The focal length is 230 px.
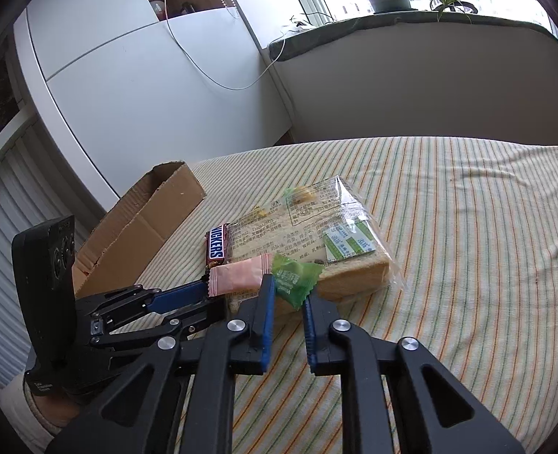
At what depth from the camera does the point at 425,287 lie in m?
0.118

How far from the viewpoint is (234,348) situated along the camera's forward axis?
7.0 centimetres

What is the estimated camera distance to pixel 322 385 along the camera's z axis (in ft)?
0.339

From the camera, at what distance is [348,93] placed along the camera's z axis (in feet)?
1.891

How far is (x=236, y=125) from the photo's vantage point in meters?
0.584

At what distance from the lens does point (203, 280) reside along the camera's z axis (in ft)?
0.619

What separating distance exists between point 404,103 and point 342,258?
617 millimetres

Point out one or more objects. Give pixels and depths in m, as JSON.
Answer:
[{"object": "bread bag", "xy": [320, 242], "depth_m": 0.138}, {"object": "green candy packet", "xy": [292, 277], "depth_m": 0.112}, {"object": "pink packet", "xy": [236, 279], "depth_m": 0.137}]

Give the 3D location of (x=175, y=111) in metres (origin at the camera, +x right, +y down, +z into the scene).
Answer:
(-0.240, -0.263, 0.431)

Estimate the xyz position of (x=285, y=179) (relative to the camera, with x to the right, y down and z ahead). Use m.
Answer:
(0.007, -0.058, 0.271)

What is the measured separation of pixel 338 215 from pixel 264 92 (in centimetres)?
66.7

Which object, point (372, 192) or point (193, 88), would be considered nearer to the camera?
point (372, 192)

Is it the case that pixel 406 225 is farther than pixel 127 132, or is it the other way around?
pixel 127 132

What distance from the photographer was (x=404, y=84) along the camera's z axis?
458 mm

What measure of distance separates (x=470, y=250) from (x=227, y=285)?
16.9 cm

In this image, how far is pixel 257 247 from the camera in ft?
0.515

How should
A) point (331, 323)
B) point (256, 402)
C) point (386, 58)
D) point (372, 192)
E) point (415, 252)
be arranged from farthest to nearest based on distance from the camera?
point (386, 58) → point (372, 192) → point (415, 252) → point (256, 402) → point (331, 323)

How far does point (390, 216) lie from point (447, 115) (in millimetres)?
560
